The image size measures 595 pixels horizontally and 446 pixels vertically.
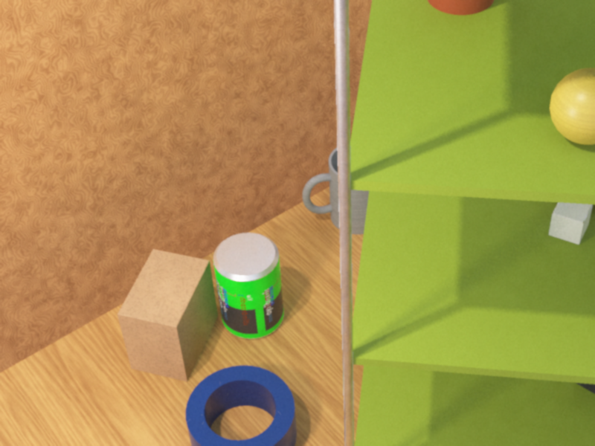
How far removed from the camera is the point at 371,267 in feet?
3.32

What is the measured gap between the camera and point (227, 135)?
58.76 inches

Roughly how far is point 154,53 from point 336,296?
0.38m

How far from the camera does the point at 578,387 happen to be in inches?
45.82

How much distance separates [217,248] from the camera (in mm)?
1199

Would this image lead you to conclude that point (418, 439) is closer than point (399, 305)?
No

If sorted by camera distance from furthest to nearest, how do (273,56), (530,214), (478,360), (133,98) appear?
1. (273,56)
2. (133,98)
3. (530,214)
4. (478,360)

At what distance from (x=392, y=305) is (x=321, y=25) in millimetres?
619

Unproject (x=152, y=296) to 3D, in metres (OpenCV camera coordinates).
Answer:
(-0.160, 0.081, 1.165)

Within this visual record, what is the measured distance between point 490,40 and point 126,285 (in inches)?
31.37

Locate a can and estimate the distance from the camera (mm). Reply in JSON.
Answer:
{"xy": [249, 285], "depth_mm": 1172}

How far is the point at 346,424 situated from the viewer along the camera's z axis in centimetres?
100.7

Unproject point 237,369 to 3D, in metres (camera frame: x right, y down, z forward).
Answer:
(-0.065, 0.159, 1.155)

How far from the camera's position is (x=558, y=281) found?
38.99 inches

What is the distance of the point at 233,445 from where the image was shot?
3.565 ft

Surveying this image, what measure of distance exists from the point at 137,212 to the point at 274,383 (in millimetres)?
425

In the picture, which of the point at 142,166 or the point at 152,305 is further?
the point at 142,166

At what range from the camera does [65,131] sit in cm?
130.5
